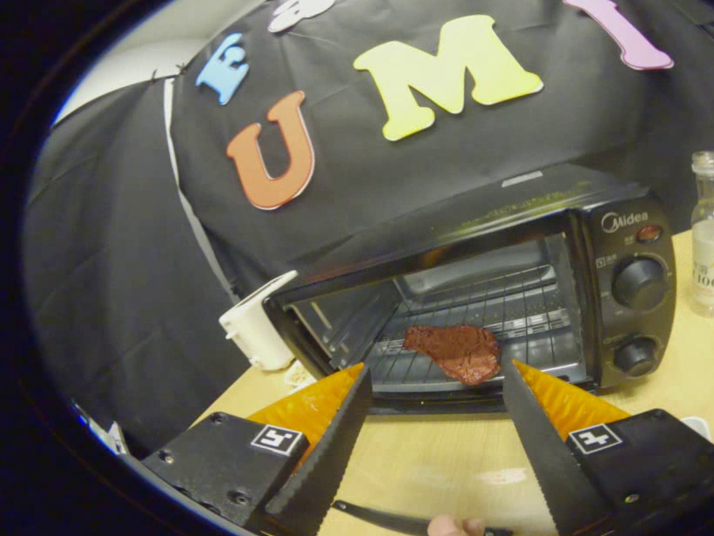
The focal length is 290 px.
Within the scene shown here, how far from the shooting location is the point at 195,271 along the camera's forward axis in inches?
34.99

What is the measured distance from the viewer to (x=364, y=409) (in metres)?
0.126

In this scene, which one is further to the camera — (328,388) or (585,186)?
(585,186)

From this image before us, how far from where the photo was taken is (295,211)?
0.694 m

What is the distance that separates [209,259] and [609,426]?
3.427ft

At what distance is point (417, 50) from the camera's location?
1.388ft

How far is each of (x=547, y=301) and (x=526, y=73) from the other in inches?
19.48

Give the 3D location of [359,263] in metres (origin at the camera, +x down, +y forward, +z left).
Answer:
(-0.004, 0.234, -0.002)

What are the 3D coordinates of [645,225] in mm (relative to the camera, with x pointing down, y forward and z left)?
(-26, 88, -151)

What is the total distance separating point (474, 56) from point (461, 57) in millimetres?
28

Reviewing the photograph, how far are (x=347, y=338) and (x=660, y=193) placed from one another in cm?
66.7

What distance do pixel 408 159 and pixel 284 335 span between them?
0.443 metres

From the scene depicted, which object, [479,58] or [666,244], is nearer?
[666,244]

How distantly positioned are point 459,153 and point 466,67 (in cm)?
22.5

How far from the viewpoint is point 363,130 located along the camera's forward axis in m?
0.546

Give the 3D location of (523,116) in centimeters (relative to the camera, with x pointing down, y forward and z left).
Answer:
(-33.0, 38.4, -29.1)

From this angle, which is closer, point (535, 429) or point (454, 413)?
point (535, 429)

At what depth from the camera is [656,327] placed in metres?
0.104

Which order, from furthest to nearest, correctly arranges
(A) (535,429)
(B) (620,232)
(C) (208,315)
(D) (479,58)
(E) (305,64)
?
(C) (208,315)
(E) (305,64)
(D) (479,58)
(B) (620,232)
(A) (535,429)

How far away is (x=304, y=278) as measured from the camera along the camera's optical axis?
286mm

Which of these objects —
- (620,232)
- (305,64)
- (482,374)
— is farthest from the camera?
(305,64)

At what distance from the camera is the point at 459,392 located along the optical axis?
0.229 meters

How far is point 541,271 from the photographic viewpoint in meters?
0.337
